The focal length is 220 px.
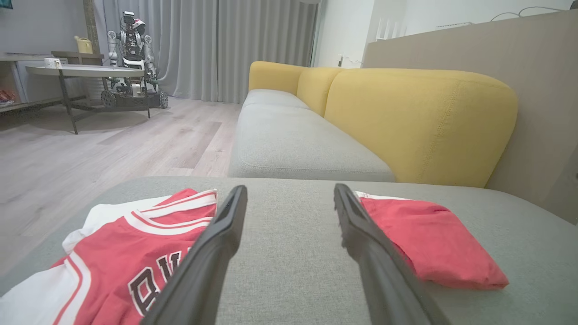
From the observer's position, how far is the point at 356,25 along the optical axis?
1881mm

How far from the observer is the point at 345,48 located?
2.075 meters

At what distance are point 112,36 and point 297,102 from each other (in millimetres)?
2006

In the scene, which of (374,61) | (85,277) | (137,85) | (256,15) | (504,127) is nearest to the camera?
(85,277)

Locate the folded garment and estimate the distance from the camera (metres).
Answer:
(433, 239), 0.270 metres

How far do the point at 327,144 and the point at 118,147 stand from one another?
1.409 m

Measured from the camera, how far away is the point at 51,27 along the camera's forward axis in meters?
2.004

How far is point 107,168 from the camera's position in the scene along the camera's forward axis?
118.1 centimetres

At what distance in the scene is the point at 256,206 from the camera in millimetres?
388

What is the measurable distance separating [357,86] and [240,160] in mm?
787

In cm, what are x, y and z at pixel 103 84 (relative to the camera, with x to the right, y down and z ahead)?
(-200.5, -79.3, 236.1)

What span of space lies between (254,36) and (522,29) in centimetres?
313.2

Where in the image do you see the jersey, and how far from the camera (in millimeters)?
[112,252], 243 millimeters

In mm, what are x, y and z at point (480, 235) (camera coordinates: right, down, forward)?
(338, 139, 372)

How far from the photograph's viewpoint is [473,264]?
9.59 inches

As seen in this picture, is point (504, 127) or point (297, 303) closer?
point (297, 303)

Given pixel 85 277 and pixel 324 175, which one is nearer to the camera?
pixel 85 277

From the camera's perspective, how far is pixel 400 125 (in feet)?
2.599

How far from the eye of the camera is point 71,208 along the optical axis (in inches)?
33.90

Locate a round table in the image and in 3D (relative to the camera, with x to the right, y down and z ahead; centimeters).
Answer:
[81,69], at (-142.6, -60.5, 148.2)
